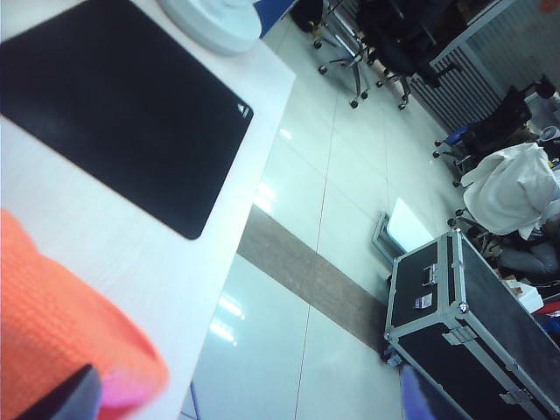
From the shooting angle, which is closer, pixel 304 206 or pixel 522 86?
pixel 304 206

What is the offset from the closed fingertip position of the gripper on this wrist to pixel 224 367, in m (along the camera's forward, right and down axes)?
(1.175, -0.192, 0.462)

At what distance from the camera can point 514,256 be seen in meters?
3.207

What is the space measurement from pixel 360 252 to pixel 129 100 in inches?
72.70

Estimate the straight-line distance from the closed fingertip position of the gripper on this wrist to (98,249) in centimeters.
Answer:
31.9

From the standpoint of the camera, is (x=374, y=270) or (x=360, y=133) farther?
(x=360, y=133)

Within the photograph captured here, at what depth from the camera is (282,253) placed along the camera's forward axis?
68.17 inches

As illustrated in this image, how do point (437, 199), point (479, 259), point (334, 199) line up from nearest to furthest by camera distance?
point (479, 259), point (334, 199), point (437, 199)

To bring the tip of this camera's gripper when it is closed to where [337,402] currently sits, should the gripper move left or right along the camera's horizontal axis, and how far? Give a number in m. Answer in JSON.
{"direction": "right", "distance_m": 0.199}

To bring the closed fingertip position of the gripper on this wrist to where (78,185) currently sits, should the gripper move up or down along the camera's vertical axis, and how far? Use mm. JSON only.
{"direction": "up", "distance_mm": 63}

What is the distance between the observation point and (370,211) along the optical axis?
253.4 centimetres

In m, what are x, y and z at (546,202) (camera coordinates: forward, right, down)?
(2.942, 1.908, -0.063)

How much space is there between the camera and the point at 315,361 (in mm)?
1552

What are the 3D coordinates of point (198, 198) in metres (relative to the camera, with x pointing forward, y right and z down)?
(0.485, -0.109, -0.016)

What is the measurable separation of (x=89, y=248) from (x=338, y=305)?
156.8cm

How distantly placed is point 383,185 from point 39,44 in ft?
8.710

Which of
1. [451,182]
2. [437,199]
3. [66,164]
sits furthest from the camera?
[451,182]

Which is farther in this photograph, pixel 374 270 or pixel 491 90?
pixel 491 90

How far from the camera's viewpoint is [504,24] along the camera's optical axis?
4.091m

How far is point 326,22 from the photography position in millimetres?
3456

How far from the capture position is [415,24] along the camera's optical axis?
3004 mm

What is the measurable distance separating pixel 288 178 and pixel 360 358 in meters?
0.934

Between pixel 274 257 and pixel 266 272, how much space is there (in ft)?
0.323

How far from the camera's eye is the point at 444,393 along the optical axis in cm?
182.2

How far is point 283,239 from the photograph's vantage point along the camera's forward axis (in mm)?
1790

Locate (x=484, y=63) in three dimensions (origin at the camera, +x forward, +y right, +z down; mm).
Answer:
(4371, 2154, -1617)

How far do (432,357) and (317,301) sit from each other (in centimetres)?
55.4
